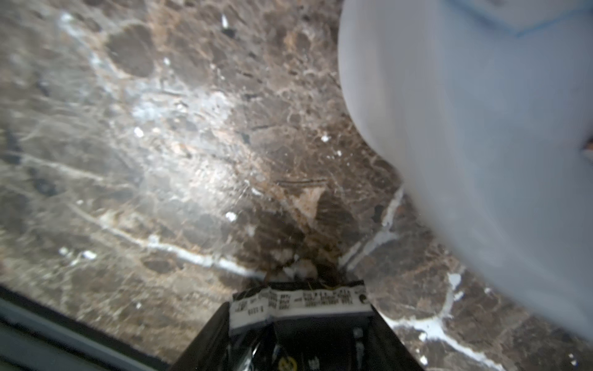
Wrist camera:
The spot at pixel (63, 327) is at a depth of eleven centimetres.
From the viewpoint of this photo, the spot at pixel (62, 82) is eight centimetres away.
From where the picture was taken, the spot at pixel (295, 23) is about seven centimetres away.
